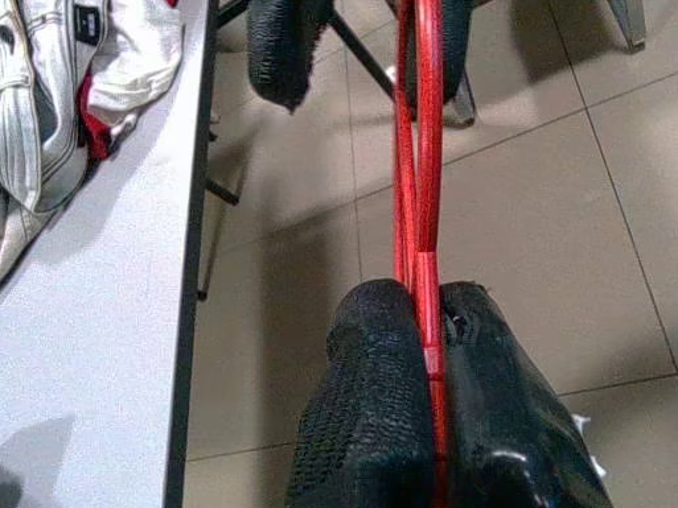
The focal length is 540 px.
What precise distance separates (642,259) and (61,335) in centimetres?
87.3

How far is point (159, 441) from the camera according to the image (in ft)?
1.16

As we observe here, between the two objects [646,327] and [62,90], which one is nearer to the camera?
[62,90]

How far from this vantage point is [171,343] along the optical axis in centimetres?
38.7

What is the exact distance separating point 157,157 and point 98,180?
0.298 feet

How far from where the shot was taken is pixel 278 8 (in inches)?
4.94

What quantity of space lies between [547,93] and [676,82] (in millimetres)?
245

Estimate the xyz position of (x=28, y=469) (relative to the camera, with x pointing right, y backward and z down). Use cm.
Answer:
(-24.2, -42.7, 16.9)

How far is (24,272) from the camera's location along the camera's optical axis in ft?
1.87

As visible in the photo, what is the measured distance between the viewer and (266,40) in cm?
12.7

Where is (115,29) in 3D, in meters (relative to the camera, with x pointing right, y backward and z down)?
(-0.229, -0.565, -0.231)

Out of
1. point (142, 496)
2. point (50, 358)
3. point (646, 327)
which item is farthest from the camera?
point (646, 327)

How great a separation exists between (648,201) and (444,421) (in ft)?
3.35

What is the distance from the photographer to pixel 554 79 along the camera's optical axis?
1.14 m

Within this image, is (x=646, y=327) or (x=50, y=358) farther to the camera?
(x=646, y=327)

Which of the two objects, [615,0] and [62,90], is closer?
[62,90]

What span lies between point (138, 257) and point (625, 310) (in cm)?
78.0

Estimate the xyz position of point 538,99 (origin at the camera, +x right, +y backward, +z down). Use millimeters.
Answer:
(432, -1139, -335)

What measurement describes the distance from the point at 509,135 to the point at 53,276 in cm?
93.1

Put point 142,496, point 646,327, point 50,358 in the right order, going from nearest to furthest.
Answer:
1. point 142,496
2. point 50,358
3. point 646,327

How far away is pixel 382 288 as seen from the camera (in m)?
0.08

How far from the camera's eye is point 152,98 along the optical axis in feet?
1.83

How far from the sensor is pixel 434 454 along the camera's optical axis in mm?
60
